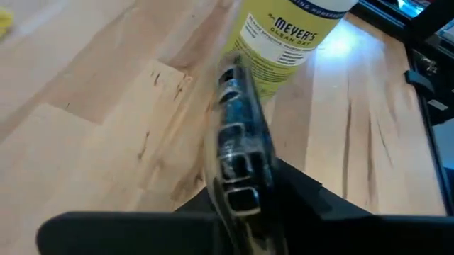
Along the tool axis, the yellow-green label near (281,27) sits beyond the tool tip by 3.1 in.
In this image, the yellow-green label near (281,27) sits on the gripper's right.
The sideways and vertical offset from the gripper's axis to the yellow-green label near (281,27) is 1.0 in to the right and 2.7 in up.
